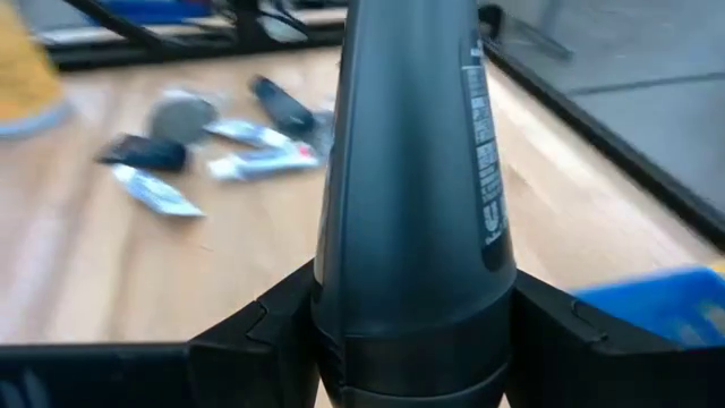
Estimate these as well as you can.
Input: whats the distance to the dark navy tube near 414,170 from the gripper fingers
Output: 0.050 meters
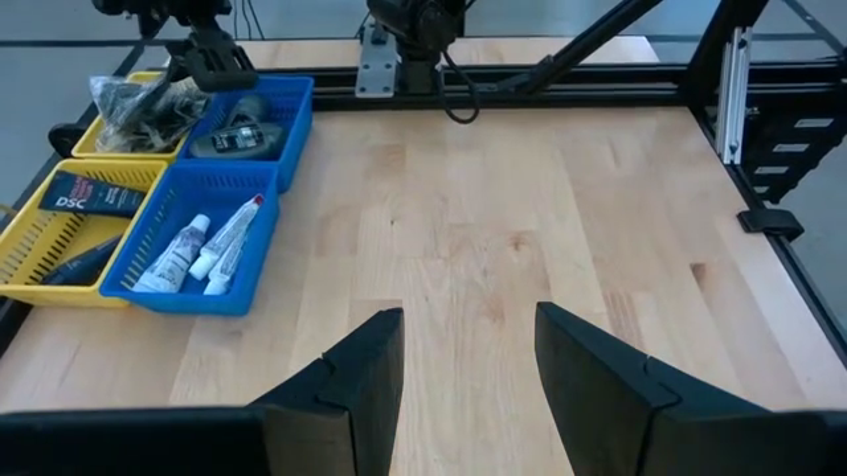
Input: whats the distance to the blue bin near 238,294 from the gripper fingers
Output: 0.299 meters
